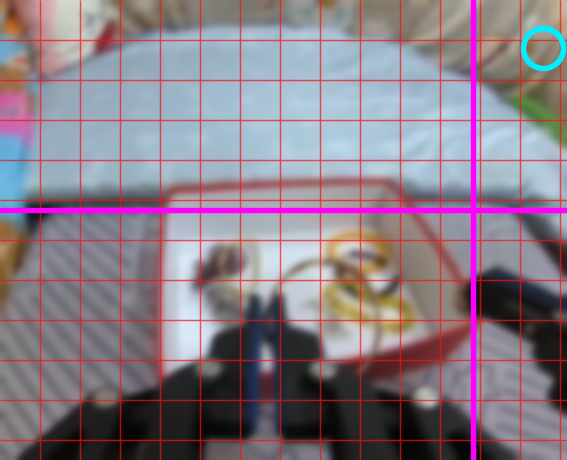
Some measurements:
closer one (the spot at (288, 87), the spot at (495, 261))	The spot at (495, 261).
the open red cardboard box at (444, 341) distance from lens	21 cm.
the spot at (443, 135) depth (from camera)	52 cm.
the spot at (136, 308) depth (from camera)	26 cm.
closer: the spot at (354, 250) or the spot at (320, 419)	The spot at (320, 419).
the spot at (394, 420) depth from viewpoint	7 cm.
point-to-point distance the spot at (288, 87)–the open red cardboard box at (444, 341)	53 cm.
